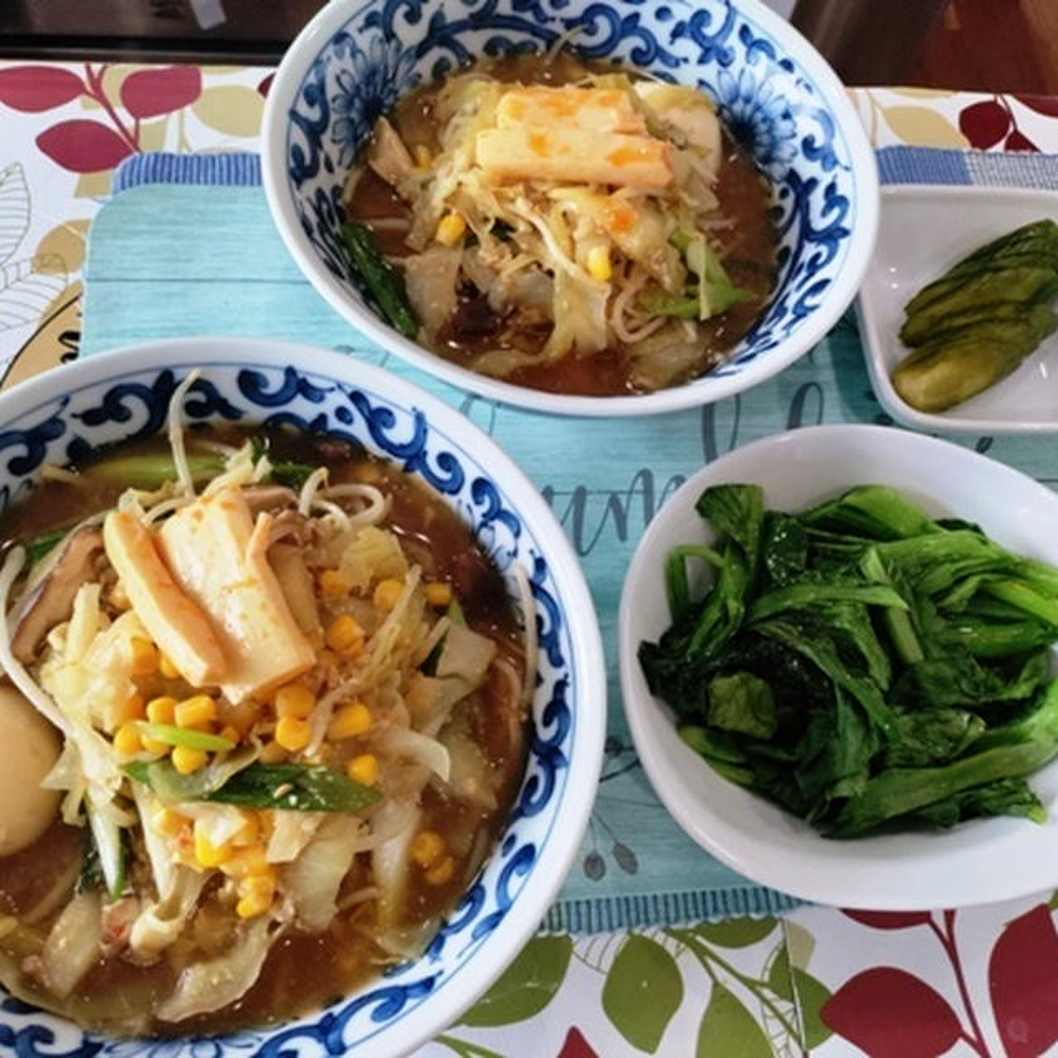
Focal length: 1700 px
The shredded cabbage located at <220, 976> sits 52.1 centimeters from the camera.
